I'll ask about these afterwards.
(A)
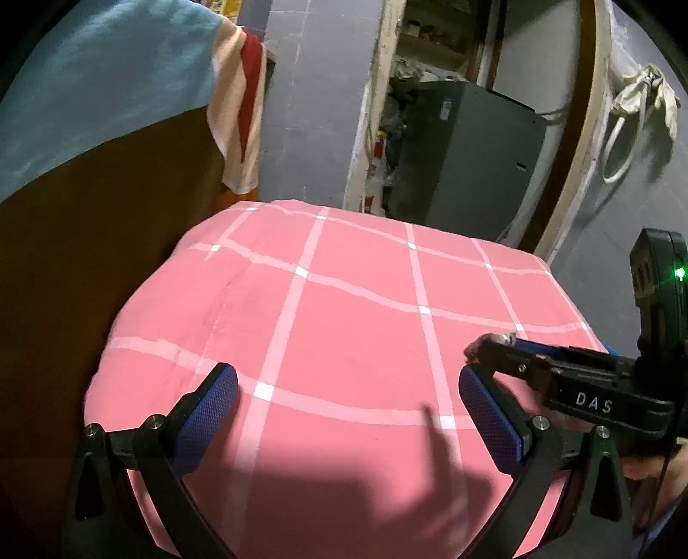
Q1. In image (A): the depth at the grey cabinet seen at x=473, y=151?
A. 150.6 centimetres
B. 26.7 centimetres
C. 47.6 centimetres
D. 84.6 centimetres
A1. D

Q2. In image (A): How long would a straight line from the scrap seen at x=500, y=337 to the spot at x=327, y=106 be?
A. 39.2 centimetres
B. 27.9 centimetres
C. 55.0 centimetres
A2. C

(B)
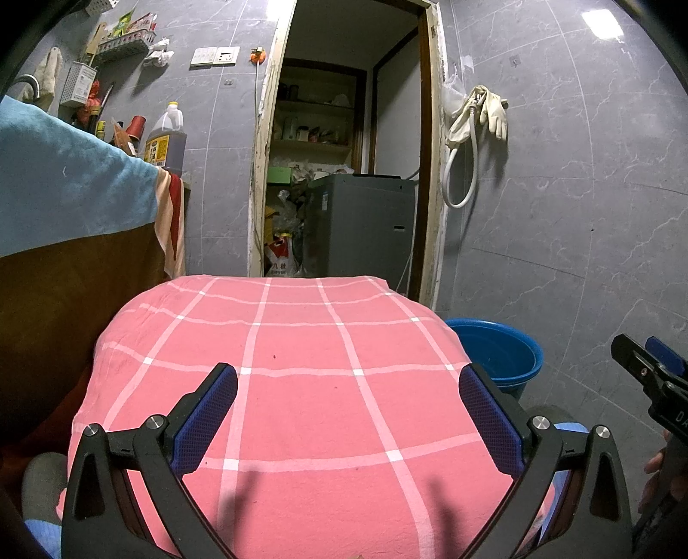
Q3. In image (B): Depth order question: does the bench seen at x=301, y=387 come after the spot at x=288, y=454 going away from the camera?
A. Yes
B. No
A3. A

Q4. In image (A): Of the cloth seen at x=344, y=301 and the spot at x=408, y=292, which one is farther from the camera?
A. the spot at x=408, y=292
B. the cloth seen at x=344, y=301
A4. A

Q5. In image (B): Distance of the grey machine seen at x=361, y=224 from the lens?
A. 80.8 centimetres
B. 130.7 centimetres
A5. B

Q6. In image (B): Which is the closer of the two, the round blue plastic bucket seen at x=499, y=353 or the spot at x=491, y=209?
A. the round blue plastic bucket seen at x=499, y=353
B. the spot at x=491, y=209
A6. A

